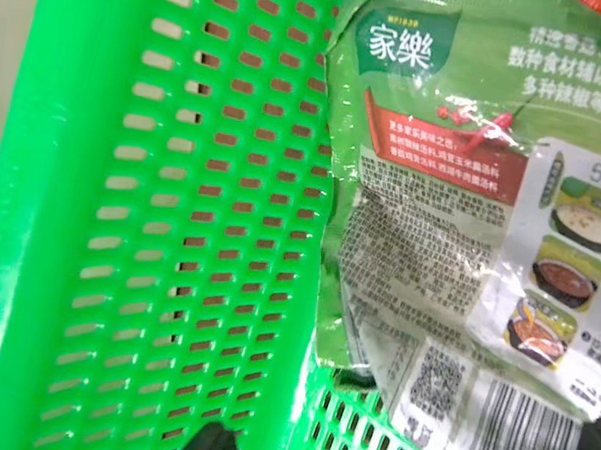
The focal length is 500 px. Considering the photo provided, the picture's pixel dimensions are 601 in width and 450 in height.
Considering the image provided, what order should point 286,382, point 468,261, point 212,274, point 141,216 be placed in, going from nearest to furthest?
point 468,261 → point 141,216 → point 212,274 → point 286,382

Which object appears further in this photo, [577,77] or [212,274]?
[212,274]

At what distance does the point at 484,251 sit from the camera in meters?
0.11

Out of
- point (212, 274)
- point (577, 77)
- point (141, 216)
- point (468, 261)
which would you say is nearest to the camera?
point (577, 77)

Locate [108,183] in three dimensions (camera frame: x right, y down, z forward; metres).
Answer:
(-0.044, -0.010, 0.133)

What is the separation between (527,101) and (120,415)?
0.13 meters

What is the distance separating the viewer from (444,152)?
0.359 feet

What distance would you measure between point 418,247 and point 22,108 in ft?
0.30

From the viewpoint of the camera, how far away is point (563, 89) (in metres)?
0.09

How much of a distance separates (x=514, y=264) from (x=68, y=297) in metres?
0.10

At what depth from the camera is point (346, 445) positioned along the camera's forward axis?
185mm

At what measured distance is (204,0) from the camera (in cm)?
11.9

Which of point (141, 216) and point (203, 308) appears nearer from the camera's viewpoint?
point (141, 216)

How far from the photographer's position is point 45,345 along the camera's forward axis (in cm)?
13.6

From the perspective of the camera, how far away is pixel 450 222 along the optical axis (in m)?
0.12

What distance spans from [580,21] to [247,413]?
15.9 centimetres

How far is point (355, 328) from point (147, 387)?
0.204 feet

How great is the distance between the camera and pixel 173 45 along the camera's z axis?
0.12 meters

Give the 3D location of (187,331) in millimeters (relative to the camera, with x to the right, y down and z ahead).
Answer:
(-31, 28, 160)

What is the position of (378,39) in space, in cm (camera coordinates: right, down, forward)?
(1.9, -4.1, 11.3)

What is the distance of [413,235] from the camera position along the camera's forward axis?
4.84 inches

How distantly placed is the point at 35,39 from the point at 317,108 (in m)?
0.07

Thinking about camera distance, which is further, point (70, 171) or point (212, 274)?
point (212, 274)
